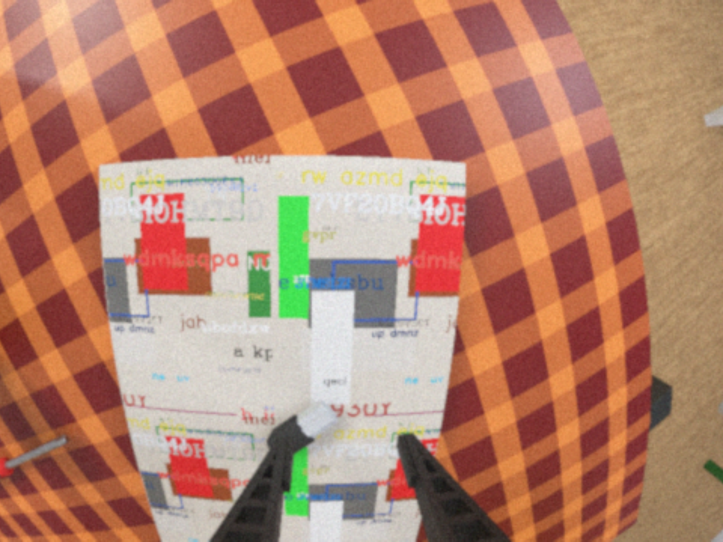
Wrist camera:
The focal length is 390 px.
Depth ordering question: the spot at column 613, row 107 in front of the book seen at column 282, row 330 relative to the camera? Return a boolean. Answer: false
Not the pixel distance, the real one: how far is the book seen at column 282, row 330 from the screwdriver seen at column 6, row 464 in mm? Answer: about 243 mm
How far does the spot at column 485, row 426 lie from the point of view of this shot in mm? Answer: about 212 mm
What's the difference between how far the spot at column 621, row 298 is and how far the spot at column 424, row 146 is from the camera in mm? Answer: about 34 mm
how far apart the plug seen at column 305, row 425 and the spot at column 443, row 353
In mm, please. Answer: about 73 mm
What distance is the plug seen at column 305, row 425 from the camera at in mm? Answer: about 168 mm
